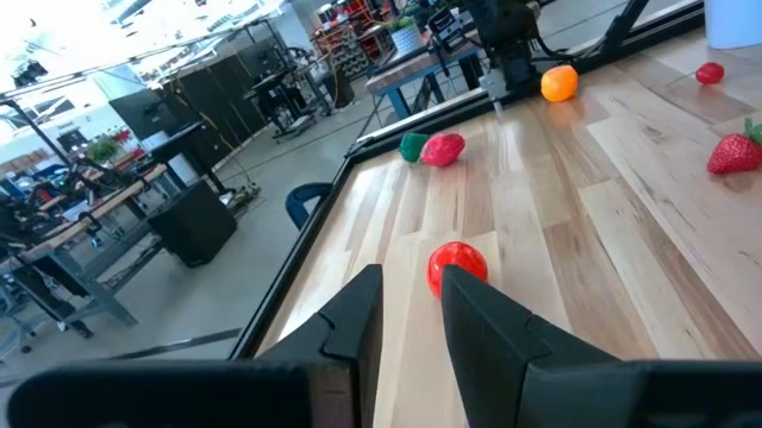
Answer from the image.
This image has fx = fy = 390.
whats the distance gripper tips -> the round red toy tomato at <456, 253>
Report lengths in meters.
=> 0.225 m
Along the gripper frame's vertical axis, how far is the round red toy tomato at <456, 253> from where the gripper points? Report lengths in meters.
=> 0.085 m down
